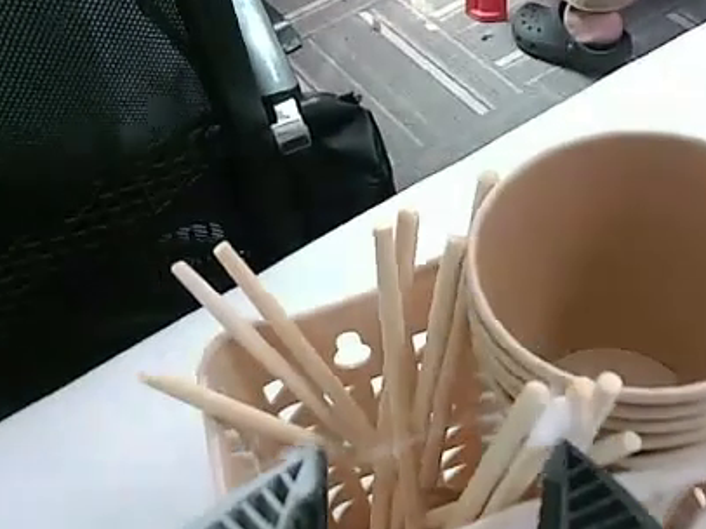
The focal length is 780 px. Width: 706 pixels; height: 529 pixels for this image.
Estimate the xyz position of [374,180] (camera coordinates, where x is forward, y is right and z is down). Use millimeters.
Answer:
(813, 22, -86)

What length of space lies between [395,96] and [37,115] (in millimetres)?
1141

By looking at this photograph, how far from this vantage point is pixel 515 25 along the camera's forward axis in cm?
165.2

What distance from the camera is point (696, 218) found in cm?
20.0

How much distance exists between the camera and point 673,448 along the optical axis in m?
0.172

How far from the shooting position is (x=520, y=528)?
0.186 metres

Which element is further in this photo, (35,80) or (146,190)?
(146,190)

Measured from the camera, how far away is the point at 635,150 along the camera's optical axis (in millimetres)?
198

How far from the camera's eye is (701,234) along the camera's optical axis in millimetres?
201

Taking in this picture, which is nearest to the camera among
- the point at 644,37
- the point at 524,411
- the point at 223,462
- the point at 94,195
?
the point at 524,411

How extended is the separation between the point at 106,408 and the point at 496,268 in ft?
0.879

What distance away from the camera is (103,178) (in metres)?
0.651

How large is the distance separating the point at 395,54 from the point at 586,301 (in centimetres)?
157.8

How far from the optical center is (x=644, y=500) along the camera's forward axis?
0.189m

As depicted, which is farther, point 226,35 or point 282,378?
point 226,35

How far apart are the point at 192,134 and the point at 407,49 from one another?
117.8 cm

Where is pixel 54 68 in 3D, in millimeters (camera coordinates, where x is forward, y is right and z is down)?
(556, -204, -133)

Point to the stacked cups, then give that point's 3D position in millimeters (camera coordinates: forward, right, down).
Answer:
(649, 277), at (220, 83, 4)
